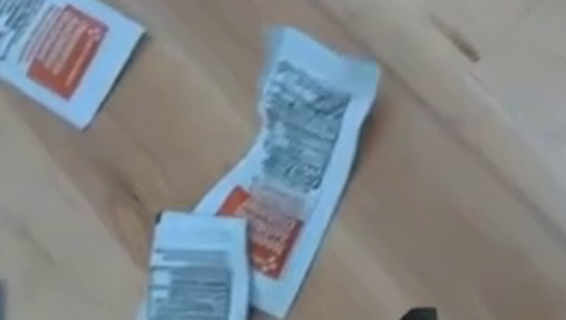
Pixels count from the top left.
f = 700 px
Next, the distance between the spot at pixel (204,94) and the spot at pixel (379,141).
a) 0.006 m
b) 0.048 m
c) 0.012 m
d) 0.024 m
b)
Depth reading at the spot at pixel (532,206)?
a) 0.148 m
b) 0.100 m
c) 0.221 m
a)
Distance of the spot at pixel (463,254) from the lens?
a) 0.151 m
b) 0.090 m
a)
What's the camera depth reading for the spot at pixel (379,141)?
a) 0.166 m
b) 0.394 m
c) 0.256 m
a)
From the viewpoint of this shot, is the spot at pixel (113,292) under 0.079 m away?
a) Yes
b) No
b)
Checking: how far is the spot at pixel (225,193) from my camera right now?
a) 0.082 m
b) 0.257 m
c) 0.176 m
d) 0.120 m
c)
Camera distance of the spot at pixel (204,94)?
a) 0.188 m
b) 0.087 m
c) 0.040 m
a)
Estimate how far from the lens the spot at pixel (273,87) is.
a) 0.082 m
b) 0.828 m
c) 0.384 m
d) 0.178 m
d)
